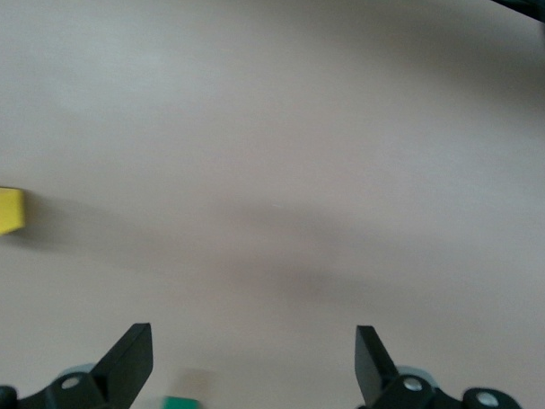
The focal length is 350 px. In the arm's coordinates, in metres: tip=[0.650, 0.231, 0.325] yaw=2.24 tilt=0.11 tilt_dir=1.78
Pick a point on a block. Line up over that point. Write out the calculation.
Block: at (7, 211)
Where the gripper would land: (248, 213)
Offset right in the image: about -0.298 m
Offset up in the image: about 0.015 m
Image right, in the arm's axes = (cos(yaw), sin(yaw)) = (cos(2.24), sin(2.24)) = (-0.620, 0.784)
Image up, in the arm's axes = (-sin(yaw), cos(yaw)) = (-0.784, -0.620)
Move = offset right * image right + offset up * image up = -0.298 * (-0.620, 0.784) + 0.015 * (-0.784, -0.620) = (0.173, -0.243) m
Target = tip + move = (0.650, 0.231) + (0.173, -0.243) = (0.823, -0.012) m
Distance to move = sqrt(0.173^2 + (-0.243)^2) = 0.298 m
Lined up to begin with (within 0.02 m)? 0.298 >= 0.02, so no
